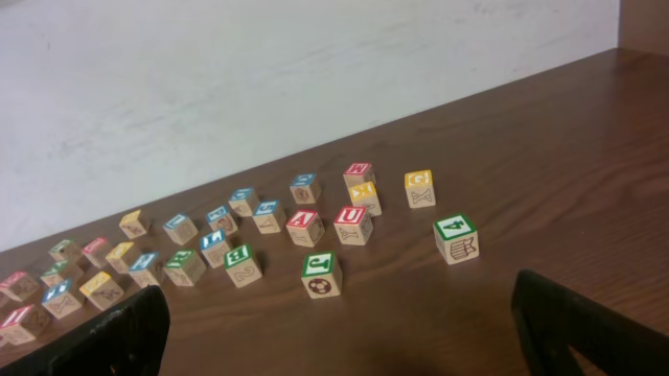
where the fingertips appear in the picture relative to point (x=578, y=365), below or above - Above.
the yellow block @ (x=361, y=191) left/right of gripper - Right.
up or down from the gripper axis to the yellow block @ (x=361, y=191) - Down.
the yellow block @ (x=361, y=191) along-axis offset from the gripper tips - 0.291 m.
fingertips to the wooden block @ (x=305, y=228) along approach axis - 0.251 m.
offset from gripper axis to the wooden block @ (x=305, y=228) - Left 0.030 m; down 0.128 m.
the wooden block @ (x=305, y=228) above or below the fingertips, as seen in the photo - Above.
